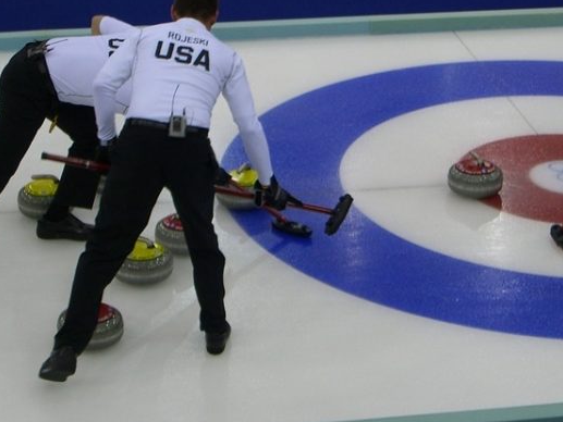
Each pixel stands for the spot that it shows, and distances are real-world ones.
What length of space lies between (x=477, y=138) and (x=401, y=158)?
624mm

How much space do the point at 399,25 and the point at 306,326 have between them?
676 centimetres

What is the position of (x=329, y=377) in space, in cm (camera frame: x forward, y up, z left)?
(1153, -68, -19)

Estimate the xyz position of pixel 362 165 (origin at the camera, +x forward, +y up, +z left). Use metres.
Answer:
(15.23, 0.24, -0.43)

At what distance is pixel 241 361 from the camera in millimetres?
11733

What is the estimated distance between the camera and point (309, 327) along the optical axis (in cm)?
1225

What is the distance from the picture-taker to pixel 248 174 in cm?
1431

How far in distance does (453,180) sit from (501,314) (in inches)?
82.1

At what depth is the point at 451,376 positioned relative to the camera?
454 inches

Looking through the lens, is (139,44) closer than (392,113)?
Yes

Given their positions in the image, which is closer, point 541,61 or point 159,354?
point 159,354

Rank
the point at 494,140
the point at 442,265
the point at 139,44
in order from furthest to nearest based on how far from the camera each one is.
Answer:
1. the point at 494,140
2. the point at 442,265
3. the point at 139,44

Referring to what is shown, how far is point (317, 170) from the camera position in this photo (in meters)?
15.1

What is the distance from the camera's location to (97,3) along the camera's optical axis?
65.9 feet

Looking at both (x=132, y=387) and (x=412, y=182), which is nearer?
(x=132, y=387)

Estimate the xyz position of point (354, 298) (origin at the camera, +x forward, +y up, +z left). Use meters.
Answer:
(12.71, -0.39, -0.33)

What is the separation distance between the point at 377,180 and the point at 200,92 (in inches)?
157

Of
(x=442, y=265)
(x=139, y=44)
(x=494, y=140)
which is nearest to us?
(x=139, y=44)

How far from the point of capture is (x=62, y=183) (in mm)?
13289

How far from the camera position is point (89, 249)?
36.4 feet

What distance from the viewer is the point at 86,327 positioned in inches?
441

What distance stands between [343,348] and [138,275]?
1228 mm

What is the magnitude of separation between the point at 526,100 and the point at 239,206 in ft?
10.4
